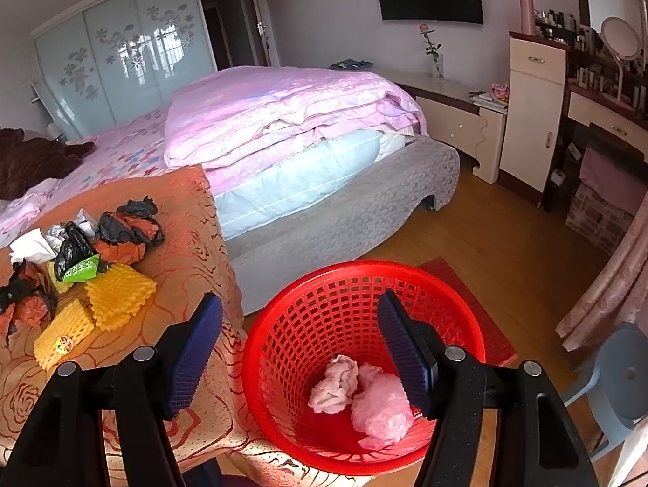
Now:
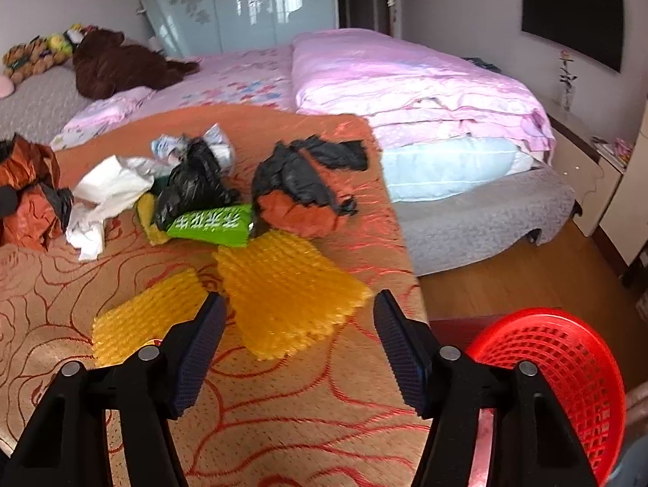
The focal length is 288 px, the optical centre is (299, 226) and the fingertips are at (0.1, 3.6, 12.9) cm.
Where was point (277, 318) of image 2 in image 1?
[109, 307]
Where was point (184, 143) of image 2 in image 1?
[63, 227]
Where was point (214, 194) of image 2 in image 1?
[83, 252]
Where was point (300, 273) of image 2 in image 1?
[123, 283]
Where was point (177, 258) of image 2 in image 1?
[73, 297]
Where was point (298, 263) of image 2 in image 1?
[122, 278]
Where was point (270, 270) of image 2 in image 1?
[109, 286]
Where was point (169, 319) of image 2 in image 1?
[68, 328]
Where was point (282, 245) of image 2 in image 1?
[116, 271]
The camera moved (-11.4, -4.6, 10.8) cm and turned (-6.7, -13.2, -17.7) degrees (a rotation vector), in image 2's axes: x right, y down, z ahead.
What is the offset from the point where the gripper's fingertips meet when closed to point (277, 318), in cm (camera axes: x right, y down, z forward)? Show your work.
Same point in image 1: (109, 307)
Lens distortion: large, but it mostly cancels out here
Without the rotation = (109, 307) rotated by (6.7, 13.2, 17.7) degrees = (186, 221)
Disparity in y = 221 - 318 = -97 px
Pixels from centre = 221 - 226 = -5 px
Depth = (focal length × move down - pixels from centre × move ahead) / disparity = (288 × (-4.6) - (-5) × 10.8) / (-97) = (-1324.8 - (-54)) / (-97) = -1270.8 / (-97) = 13.1 cm
Right of the camera ≈ -1.1 cm
Down from the camera ≈ 4.3 cm
Offset = (right, down, depth) - fingertips = (-1.1, 4.3, 13.1) - (0.1, 3.6, 12.9) = (-1.2, 0.7, 0.2) cm
Between the fingers? yes
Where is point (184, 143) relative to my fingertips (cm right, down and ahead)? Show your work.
Same point in image 1: (63, 227)
Lens distortion: too large to triangulate
Depth by eye ≈ 22.2 cm
Right of the camera ≈ -9.7 cm
Down from the camera ≈ -7.0 cm
Offset = (right, down, depth) - fingertips = (-9.7, -7.0, 22.2) - (0.1, 3.6, 12.9) = (-9.8, -10.6, 9.3) cm
Between the fingers? no
